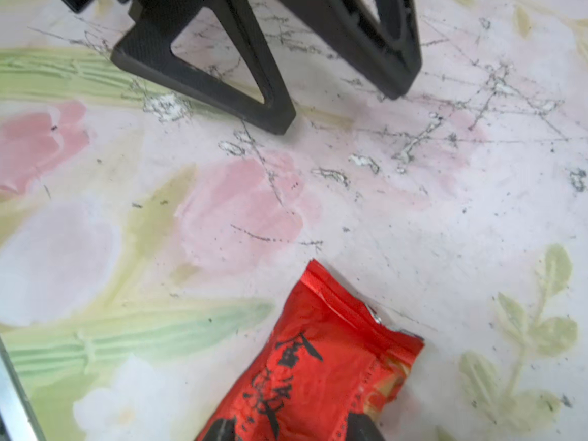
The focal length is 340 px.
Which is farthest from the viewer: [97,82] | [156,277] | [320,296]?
[97,82]

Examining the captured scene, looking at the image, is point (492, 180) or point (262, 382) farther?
point (492, 180)

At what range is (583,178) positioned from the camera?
0.183 m

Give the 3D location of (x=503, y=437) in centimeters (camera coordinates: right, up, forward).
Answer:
(8.4, -8.1, 13.5)

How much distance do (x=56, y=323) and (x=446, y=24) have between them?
27.3 centimetres

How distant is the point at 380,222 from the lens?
6.79 inches

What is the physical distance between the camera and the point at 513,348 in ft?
0.487

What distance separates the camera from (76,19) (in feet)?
0.765

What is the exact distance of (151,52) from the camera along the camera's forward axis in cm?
13.9

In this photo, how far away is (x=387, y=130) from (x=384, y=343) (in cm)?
11.4

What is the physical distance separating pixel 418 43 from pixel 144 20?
0.340 ft

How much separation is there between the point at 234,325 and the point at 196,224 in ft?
0.170

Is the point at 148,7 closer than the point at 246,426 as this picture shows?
No

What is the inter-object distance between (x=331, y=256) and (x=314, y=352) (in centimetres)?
5.3

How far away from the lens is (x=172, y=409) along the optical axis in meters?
0.138

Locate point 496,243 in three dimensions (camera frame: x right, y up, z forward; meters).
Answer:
(0.099, -0.011, 0.168)

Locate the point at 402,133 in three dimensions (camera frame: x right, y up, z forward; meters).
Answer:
(0.060, 0.045, 0.194)

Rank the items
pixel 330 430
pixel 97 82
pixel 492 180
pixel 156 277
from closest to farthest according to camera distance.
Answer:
pixel 330 430
pixel 156 277
pixel 492 180
pixel 97 82

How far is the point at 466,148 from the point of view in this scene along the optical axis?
0.190 meters

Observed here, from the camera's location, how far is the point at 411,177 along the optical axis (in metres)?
0.183

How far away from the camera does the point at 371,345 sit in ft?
0.411

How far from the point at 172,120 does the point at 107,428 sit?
148 mm
